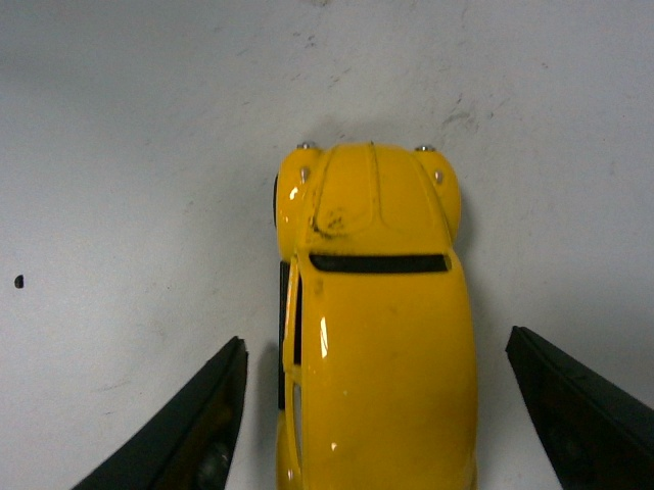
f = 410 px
How should the jaws travel relative to themselves to get to the toy at (373, 338)?
Answer: right 0.2 cm / up 1.2 cm / back 1.3 cm
